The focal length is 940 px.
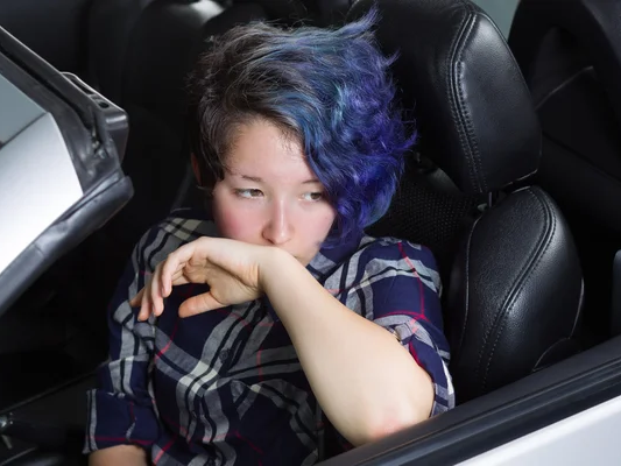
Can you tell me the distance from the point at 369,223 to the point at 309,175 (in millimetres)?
167

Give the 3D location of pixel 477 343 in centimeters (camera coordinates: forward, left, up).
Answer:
(126, -22, -15)

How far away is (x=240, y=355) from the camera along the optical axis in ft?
4.46

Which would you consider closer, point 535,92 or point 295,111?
point 295,111

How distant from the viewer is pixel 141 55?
5.95ft

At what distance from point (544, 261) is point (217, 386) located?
50cm

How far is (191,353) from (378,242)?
0.32m

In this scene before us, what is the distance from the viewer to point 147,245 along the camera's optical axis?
1492 millimetres

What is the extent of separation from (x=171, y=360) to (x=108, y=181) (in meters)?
0.64

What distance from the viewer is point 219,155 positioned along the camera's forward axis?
49.8 inches

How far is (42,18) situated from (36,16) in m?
0.01

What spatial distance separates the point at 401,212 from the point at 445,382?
352 mm

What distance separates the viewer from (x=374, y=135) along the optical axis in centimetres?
130

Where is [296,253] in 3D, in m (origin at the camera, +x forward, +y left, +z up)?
(1.27, 0.02, -0.03)

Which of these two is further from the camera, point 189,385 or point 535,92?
point 535,92

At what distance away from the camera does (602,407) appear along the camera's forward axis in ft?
3.56

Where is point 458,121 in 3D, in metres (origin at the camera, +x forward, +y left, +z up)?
(1.26, -0.20, 0.15)

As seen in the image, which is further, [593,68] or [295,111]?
[593,68]

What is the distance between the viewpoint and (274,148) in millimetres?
1216

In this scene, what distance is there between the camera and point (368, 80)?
1279mm

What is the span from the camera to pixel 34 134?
80 cm
